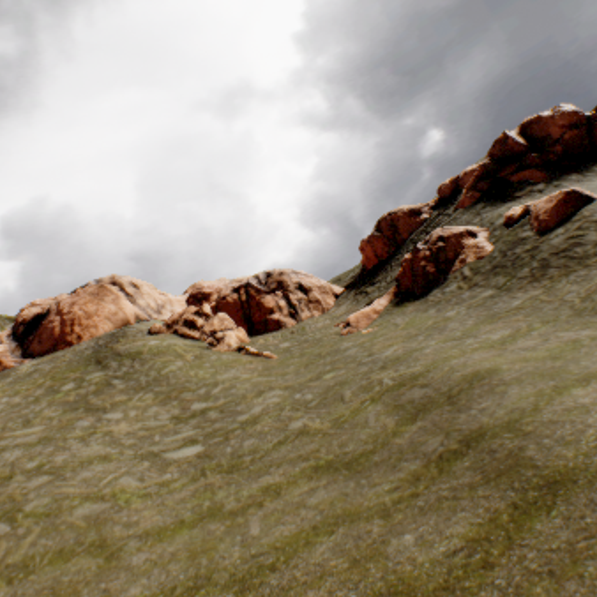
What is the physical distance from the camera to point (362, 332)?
103ft

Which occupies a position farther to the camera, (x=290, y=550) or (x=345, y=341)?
(x=345, y=341)

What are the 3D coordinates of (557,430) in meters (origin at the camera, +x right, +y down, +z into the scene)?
(4.65, 2.27, 11.24)

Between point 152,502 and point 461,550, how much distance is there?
10.2 m

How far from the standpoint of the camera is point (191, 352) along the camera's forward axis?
33.3 metres

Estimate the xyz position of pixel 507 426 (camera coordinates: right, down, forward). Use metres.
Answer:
(4.20, 2.47, 12.48)

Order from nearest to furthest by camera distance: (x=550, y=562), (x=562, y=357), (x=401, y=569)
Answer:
(x=550, y=562), (x=401, y=569), (x=562, y=357)

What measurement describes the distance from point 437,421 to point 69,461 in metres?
13.5

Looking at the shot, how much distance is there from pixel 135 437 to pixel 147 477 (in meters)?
4.41

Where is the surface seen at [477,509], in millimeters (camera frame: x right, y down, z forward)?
(2901, 3360, 10333)

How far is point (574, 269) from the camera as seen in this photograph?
23.3 meters

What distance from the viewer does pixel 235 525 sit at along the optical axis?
14.0m

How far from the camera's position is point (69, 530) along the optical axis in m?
16.0

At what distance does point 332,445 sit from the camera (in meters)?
16.6

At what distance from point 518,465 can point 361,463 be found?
461cm

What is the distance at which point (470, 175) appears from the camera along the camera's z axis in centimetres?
4179

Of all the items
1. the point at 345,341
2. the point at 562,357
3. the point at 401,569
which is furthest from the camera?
the point at 345,341

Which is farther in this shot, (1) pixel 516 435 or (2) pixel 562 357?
(2) pixel 562 357

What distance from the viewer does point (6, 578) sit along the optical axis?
46.5 feet

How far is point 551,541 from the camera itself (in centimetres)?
857

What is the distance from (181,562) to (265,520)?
2.00 metres

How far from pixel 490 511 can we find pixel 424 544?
3.88 feet

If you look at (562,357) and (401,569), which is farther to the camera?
(562,357)
